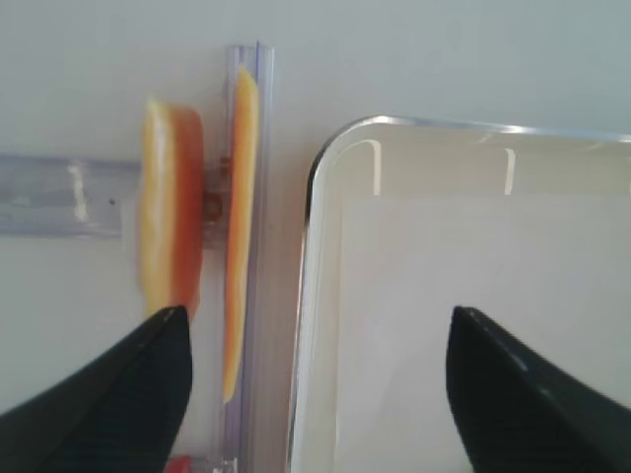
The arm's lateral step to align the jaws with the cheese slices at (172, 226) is 0.039 metres to the left.
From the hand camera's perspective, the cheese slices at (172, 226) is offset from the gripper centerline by 0.021 metres up.
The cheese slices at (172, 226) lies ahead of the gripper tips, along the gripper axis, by 0.016 metres.
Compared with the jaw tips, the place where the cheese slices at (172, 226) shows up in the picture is higher.
